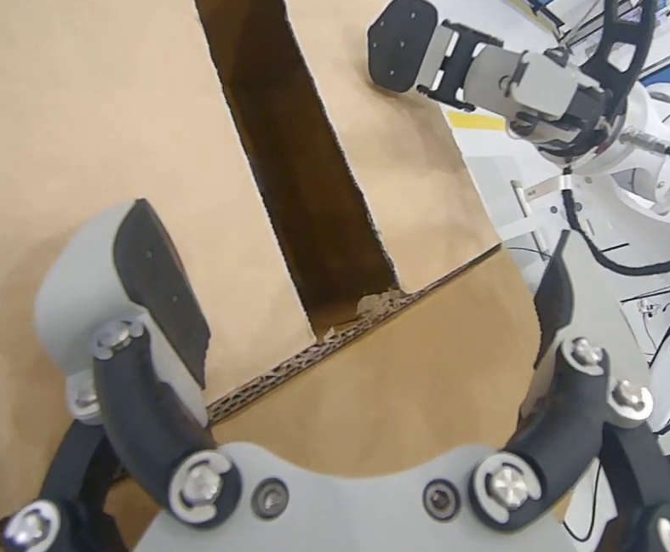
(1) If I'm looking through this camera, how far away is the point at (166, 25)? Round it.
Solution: 15 cm.
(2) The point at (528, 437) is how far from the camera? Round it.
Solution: 7 cm.
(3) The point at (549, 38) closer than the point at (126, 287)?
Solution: No.
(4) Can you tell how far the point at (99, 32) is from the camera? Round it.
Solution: 13 cm.
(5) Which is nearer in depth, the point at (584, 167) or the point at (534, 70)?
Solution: The point at (534, 70).
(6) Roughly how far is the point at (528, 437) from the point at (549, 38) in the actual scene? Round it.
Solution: 526 cm.
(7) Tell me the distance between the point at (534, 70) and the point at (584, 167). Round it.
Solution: 15 cm.
